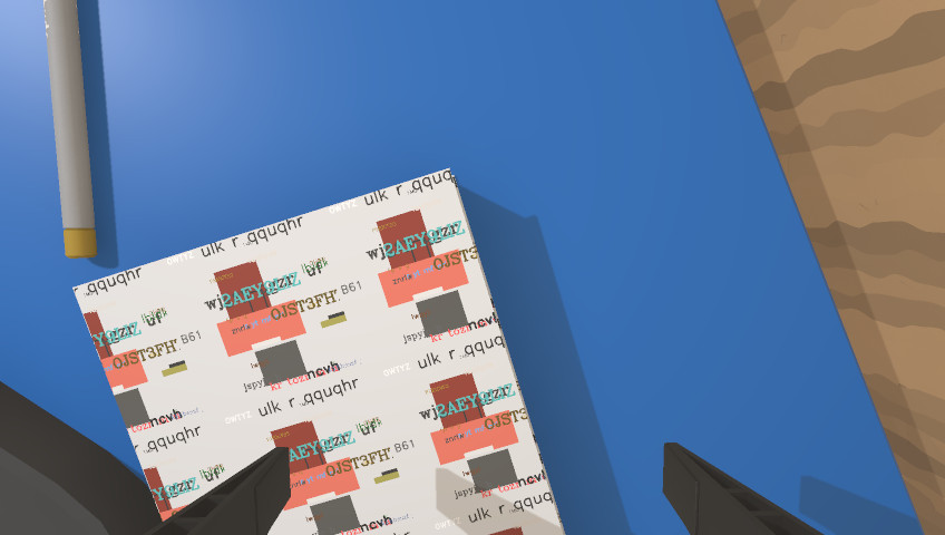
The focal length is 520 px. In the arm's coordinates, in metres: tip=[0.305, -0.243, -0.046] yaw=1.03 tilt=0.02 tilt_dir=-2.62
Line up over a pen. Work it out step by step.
Pen: at (70, 127)
Where the gripper would land: (477, 417)
Error right in the picture: about -0.150 m
Error up in the picture: about 0.104 m
Picture right, in the arm's axes = (cos(yaw), sin(yaw)) = (cos(1.03), sin(1.03)) = (0.515, 0.857)
Picture up, in the arm's axes = (-sin(yaw), cos(yaw)) = (-0.857, 0.515)
Move = error right * picture right + error up * picture up = -0.150 * (0.515, 0.857) + 0.104 * (-0.857, 0.515) = (-0.166, -0.075) m
Goal = tip + move = (0.305, -0.243) + (-0.166, -0.075) = (0.139, -0.318) m
Length of the move = sqrt((-0.166)^2 + (-0.075)^2) = 0.182 m
Lined up already (within 0.02 m)? 0.182 >= 0.02, so no
